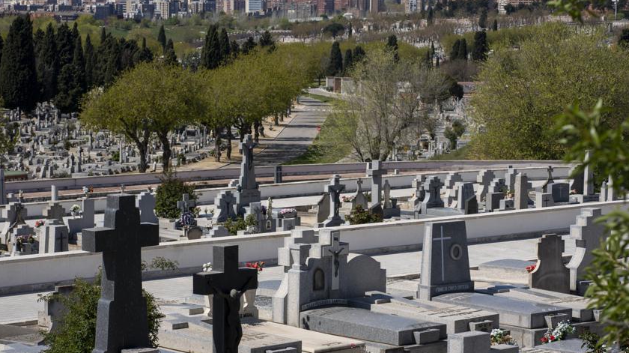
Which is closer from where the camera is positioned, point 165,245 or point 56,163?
point 165,245

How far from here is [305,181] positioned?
3869 cm

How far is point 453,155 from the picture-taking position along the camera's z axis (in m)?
59.9

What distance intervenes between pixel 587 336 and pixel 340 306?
6304 millimetres

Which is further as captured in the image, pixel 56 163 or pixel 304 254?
pixel 56 163

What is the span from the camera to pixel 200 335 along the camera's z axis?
14962 mm

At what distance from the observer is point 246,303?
54.7 ft

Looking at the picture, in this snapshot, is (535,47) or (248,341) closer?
(248,341)

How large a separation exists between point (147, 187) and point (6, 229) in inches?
465

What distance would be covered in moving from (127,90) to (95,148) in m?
8.73

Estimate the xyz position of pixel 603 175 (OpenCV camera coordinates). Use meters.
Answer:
(1.27, 0.00, 5.18)

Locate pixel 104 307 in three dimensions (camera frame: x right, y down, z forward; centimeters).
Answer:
(-195, 122, 1093)

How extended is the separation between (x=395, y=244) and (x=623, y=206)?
4736 mm

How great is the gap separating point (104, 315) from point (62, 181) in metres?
27.5

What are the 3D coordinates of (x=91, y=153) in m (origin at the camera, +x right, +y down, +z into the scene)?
(-11.12, -1.16, 58.71)

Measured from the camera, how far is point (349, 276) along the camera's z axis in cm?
1747

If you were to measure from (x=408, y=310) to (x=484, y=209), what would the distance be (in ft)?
47.1

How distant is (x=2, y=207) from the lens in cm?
3036

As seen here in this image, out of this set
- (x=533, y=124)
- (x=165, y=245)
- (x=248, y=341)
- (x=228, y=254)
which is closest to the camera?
(x=228, y=254)

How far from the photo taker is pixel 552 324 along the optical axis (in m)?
16.2

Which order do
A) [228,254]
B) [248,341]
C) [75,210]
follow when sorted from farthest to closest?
1. [75,210]
2. [248,341]
3. [228,254]

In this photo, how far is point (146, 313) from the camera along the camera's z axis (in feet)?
37.6

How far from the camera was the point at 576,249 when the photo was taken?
19.4 meters
